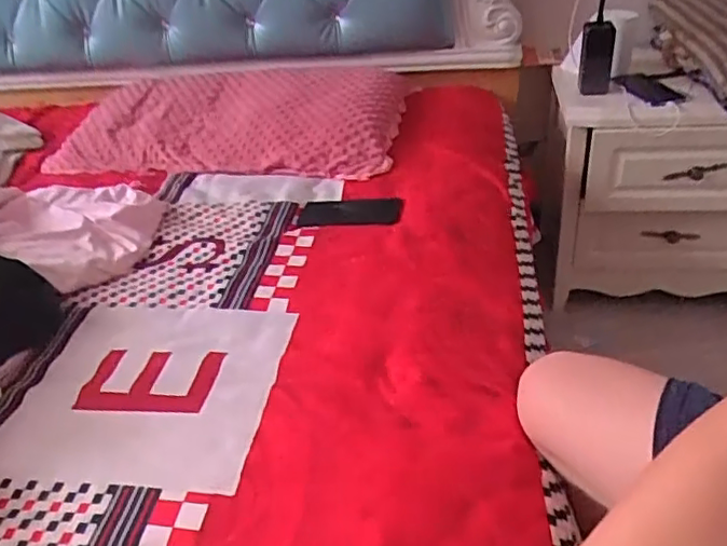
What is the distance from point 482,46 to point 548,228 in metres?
0.607

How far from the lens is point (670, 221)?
4.334ft

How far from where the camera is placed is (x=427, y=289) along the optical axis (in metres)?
0.860

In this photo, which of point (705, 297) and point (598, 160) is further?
point (705, 297)

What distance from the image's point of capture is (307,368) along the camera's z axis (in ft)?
2.459

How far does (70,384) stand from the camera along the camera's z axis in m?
0.767

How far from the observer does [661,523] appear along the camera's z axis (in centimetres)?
33.5

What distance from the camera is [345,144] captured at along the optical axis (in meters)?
1.150

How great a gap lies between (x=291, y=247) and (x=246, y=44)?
69.0 centimetres

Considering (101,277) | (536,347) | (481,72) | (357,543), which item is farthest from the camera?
(481,72)

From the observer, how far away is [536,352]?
2.600 ft

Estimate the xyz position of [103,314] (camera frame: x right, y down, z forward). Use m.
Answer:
(-0.366, 0.058, 0.903)

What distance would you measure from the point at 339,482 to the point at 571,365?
0.825ft

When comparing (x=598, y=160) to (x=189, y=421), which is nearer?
(x=189, y=421)

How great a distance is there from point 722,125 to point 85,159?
3.981 ft

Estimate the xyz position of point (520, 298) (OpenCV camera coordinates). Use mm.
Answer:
(213, 34, 871)

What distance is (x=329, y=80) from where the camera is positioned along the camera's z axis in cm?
129.0

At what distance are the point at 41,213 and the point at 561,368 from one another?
871 mm

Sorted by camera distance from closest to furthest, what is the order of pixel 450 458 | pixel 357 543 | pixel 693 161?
pixel 357 543, pixel 450 458, pixel 693 161

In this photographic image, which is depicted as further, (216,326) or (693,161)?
(693,161)

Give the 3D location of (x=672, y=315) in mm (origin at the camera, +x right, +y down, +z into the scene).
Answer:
(676, 93, 1404)

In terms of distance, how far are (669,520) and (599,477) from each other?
0.929 ft

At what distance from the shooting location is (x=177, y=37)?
148.5 centimetres
